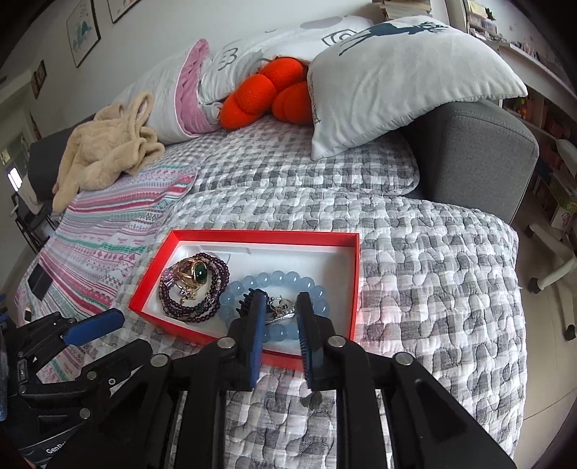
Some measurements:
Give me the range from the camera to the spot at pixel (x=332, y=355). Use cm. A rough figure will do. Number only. 7
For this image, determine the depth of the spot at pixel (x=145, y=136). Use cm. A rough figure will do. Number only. 66
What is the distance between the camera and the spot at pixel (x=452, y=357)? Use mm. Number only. 121
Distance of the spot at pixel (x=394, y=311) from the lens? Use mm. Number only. 165
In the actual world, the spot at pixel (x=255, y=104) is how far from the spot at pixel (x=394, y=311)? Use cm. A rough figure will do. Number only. 63
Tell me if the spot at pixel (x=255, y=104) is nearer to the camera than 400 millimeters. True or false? false
